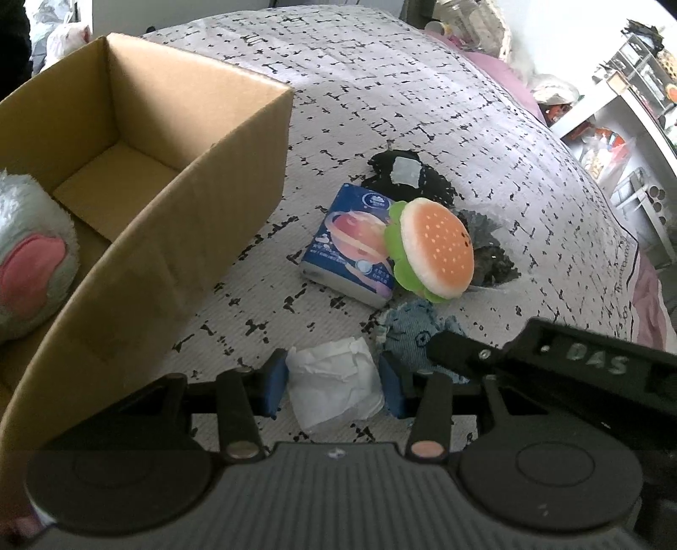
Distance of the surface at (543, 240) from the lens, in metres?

The camera sees the surface at (543, 240) at a depth of 0.264 m.

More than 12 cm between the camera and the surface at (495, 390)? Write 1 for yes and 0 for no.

0

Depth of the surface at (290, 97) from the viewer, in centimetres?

From the lens, the surface at (290, 97) is about 11.6 cm away.

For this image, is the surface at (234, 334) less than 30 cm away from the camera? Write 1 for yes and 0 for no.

1

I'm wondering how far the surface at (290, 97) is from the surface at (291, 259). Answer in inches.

As the crow flies, the surface at (291, 259) to the surface at (290, 97) is 3.7 in.

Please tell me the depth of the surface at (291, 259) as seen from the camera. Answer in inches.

The camera sees the surface at (291, 259) at a depth of 7.2 in.

